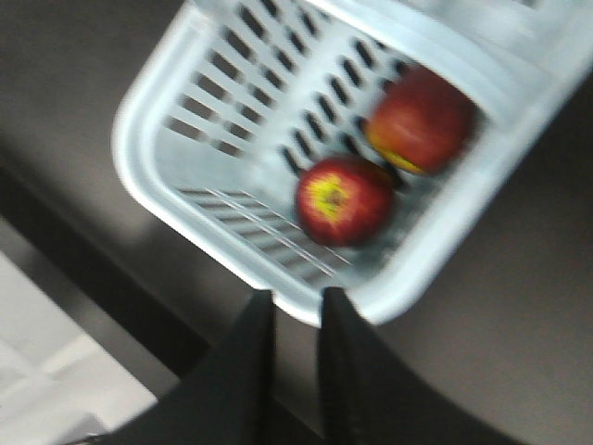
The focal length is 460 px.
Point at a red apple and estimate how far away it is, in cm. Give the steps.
Location: (345, 195)
Opposite edges: (296, 200), (394, 200)
Span in pixels = 394 - 296 = 98 px
True span ≈ 6.8 cm
Depth = focal length * true span / span in pixels = 460 * 6.8 / 98 = 31.9 cm
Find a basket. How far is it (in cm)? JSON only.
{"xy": [252, 88], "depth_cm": 34.4}
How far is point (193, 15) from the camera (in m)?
0.27
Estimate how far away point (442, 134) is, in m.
0.27
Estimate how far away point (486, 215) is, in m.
0.36
